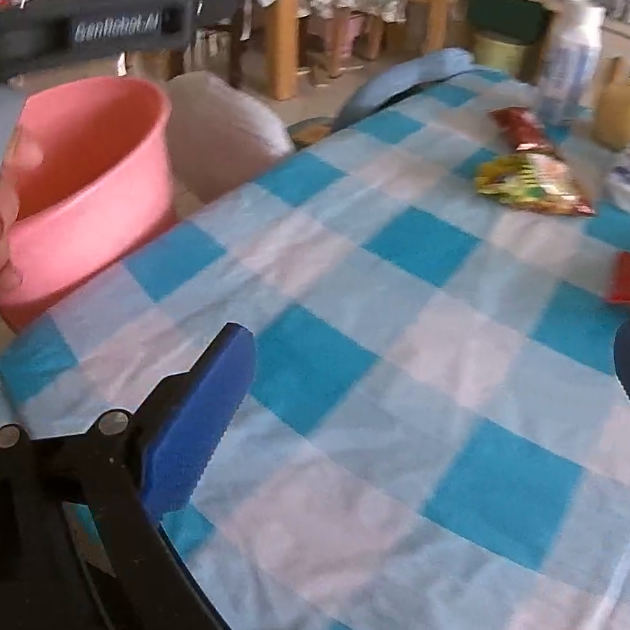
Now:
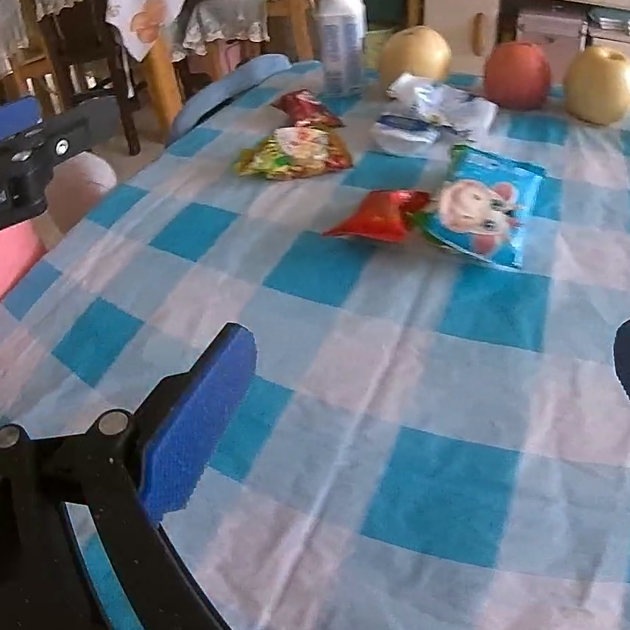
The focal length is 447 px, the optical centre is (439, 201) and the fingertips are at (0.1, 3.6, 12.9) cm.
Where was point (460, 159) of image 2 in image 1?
out of view
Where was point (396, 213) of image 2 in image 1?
out of view
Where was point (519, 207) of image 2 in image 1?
out of view
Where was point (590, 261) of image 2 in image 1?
out of view
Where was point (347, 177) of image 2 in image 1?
[588, 226]
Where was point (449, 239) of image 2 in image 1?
out of view
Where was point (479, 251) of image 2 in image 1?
out of view
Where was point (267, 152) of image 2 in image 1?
[523, 178]
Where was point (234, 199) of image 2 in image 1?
[468, 218]
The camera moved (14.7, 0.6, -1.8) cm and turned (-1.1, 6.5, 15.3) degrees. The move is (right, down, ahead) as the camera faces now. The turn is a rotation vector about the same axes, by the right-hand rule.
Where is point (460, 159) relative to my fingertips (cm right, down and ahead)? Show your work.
Same point in image 1: out of view, so can't triangulate
Depth by eye ≈ 31.6 cm
Right of the camera = (x − centre x) × depth / focal length = (460 − 439) × 31.6 / 447 = 1.5 cm
Down from the camera = (y − centre y) × depth / focal length = (159 − 201) × 31.6 / 447 = -3.0 cm
From the fingertips = (right, down, depth) − fingertips = (1.5, -3.0, 31.6) − (0.1, 3.6, 12.9) = (1.4, -6.6, 18.7) cm
Is that point where the fingertips would close? no
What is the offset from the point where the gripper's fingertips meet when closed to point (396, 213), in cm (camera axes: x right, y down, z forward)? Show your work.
Same point in image 1: out of view, so can't triangulate
Depth by eye ≈ 26.7 cm
Right of the camera = (x − centre x) × depth / focal length = (396 − 439) × 26.7 / 447 = -2.6 cm
Down from the camera = (y − centre y) × depth / focal length = (213 − 201) × 26.7 / 447 = 0.7 cm
From the fingertips = (right, down, depth) − fingertips = (-2.6, 0.7, 26.7) − (0.1, 3.6, 12.9) = (-2.7, -2.9, 13.8) cm
Is that point where the fingertips would close? no
